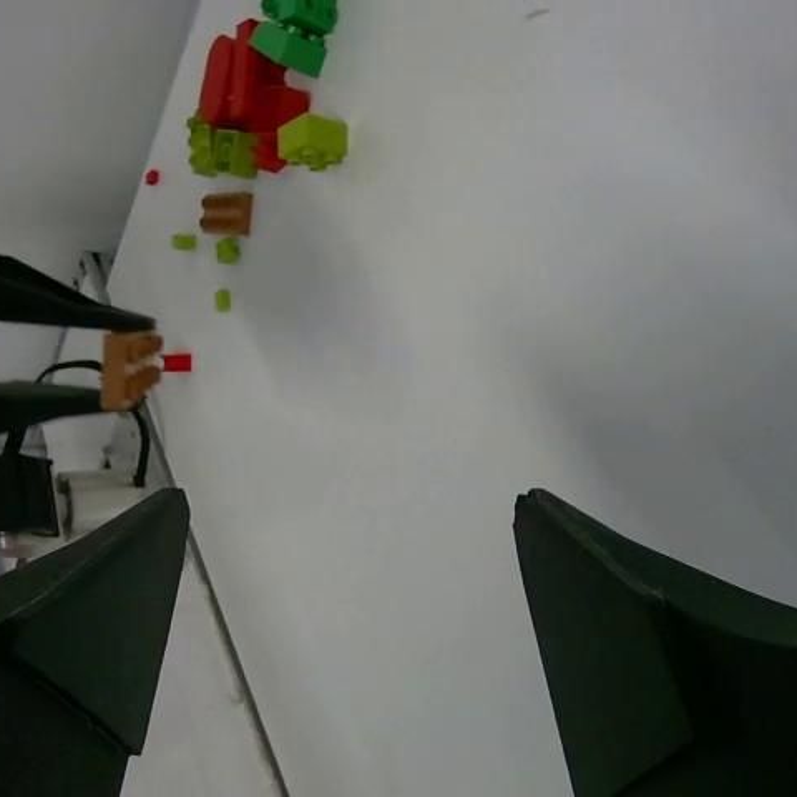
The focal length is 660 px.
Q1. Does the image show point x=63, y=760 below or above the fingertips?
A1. In the image, point x=63, y=760 is below the fingertips.

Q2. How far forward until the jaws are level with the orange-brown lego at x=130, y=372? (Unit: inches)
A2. I'd say 4.5 inches.

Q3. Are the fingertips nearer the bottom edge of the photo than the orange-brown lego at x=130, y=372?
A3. Yes.

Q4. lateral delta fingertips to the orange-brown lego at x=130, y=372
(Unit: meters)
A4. For the orange-brown lego at x=130, y=372: 0.095 meters to the left.

